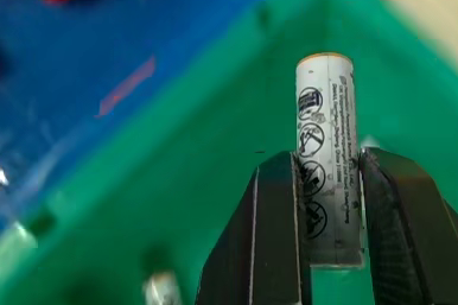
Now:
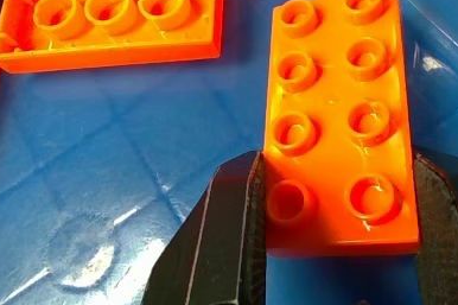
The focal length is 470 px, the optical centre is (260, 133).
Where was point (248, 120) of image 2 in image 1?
out of view
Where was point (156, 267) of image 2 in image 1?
on the gripper
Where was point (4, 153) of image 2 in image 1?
out of view
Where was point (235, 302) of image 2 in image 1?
on the gripper
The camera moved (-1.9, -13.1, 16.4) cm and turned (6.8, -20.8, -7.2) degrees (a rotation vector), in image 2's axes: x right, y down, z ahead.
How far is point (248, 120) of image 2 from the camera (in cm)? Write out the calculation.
Match in image 1: out of view, so can't triangulate
Depth by eye ≈ 11.2 cm
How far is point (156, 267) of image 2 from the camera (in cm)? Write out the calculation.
Match in image 1: it moves with the camera, so can't triangulate
Depth by eye ≈ 6.7 cm
